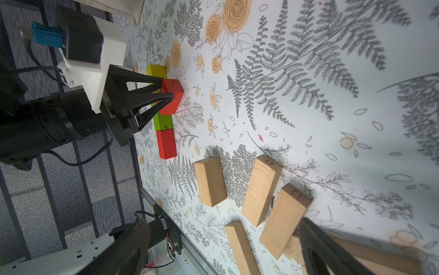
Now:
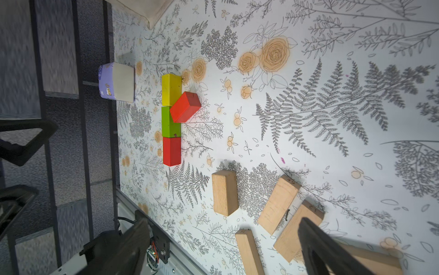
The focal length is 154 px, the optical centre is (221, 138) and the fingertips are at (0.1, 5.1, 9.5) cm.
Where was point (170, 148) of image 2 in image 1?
[162, 141]
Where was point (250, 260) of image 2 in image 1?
[240, 254]
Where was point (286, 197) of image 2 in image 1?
[264, 182]
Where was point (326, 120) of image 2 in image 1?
[301, 75]
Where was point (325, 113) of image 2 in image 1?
[299, 66]
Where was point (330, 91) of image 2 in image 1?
[301, 33]
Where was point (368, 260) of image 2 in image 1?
[376, 264]
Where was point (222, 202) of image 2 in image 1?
[205, 191]
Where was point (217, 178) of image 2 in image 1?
[198, 166]
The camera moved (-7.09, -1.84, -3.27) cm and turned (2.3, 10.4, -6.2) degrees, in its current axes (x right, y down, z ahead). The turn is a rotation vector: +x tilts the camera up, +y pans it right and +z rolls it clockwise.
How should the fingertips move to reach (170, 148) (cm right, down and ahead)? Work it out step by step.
In image 1: (162, 141)
Lens distortion: small
Corrected for the turn = (162, 141) rotated by (-2.3, -10.4, 6.2) degrees = (127, 139)
Parallax in x = 127 - 170 = -43 px
Pixels from centre = 127 - 221 = -94 px
Depth = (focal length * move right - pixels from centre * move ahead) / parallax = (154 * (-7.09) - (-94) * (-3.27)) / (-43) = (-1091.86 - 307.38) / (-43) = -1399.24 / (-43) = 32.5 cm
Right of the camera: about -10.8 cm
Down from the camera: about 1.9 cm
From the fingertips = (right, down, depth) - fingertips = (-10.8, 1.9, 32.5) - (0.1, 5.1, 9.5) = (-10.9, -3.2, 23.0) cm
Between the fingers? no
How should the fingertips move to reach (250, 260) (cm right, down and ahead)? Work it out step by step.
In image 1: (240, 254)
Lens distortion: small
Corrected for the turn = (240, 254) rotated by (-2.3, -10.4, 6.2) degrees = (199, 264)
Parallax in x = 199 - 250 = -51 px
Pixels from centre = 199 - 221 = -22 px
Depth = (focal length * move right - pixels from centre * move ahead) / parallax = (154 * (-7.09) - (-22) * (-3.27)) / (-51) = (-1091.86 - 71.94) / (-51) = -1163.8 / (-51) = 22.8 cm
Right of the camera: about 4.3 cm
Down from the camera: about 16.9 cm
From the fingertips = (right, down, depth) - fingertips = (4.3, 16.9, 22.8) - (0.1, 5.1, 9.5) = (4.2, 11.8, 13.3) cm
Between the fingers? no
